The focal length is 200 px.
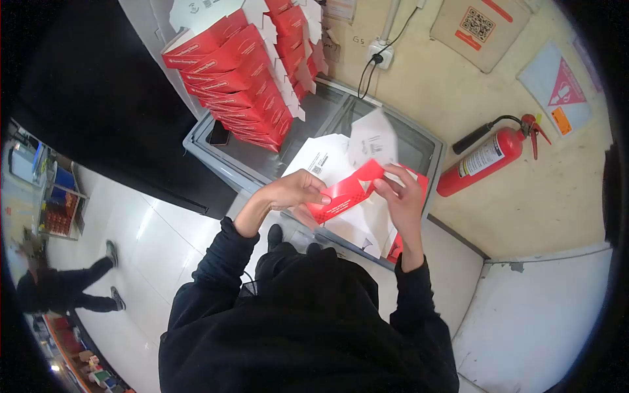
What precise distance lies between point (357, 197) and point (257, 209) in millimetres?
178

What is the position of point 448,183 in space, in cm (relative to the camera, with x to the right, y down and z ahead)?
(62.5, -5.3, 76.1)

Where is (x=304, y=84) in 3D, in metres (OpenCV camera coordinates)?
(-0.020, -0.374, 0.617)

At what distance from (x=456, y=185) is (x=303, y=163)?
685 millimetres

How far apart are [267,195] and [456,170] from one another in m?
0.799

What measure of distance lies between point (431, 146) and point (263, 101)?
2.122 feet

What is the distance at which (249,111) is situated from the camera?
1.524ft

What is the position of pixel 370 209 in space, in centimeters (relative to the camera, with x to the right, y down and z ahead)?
(16.8, 4.2, 55.0)

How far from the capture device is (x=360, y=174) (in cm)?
34.4

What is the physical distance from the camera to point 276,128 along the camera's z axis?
1.857ft

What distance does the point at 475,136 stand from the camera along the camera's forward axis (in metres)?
0.529

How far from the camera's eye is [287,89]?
0.495 m

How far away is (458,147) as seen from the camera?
61.5 centimetres

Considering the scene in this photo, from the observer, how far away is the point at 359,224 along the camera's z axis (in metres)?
0.541

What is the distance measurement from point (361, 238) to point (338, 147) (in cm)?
27.8

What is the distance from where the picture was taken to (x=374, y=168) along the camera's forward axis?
33.7 cm

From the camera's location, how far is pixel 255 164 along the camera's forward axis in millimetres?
1335

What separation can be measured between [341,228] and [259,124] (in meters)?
0.360
